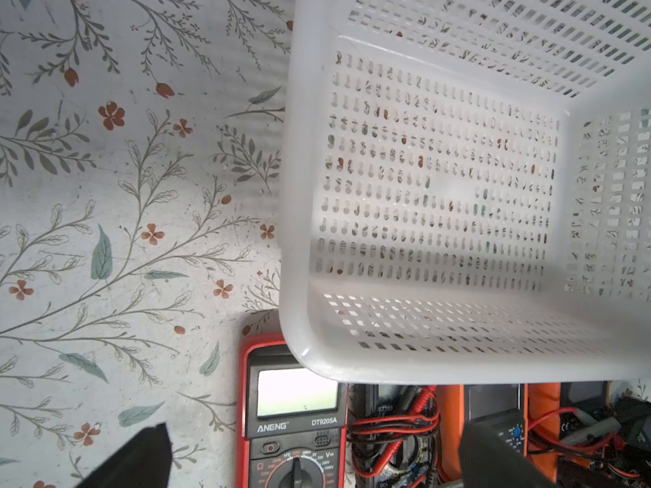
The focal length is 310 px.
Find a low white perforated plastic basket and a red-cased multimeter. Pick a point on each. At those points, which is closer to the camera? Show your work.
Low white perforated plastic basket: at (512, 128), depth ≈ 31.4 cm
Red-cased multimeter: at (294, 405), depth ≈ 23.3 cm
Comparison: 23.3 < 31.4
Closer: red-cased multimeter
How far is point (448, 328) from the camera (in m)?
0.226
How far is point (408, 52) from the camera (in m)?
0.270
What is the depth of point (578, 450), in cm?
30.6
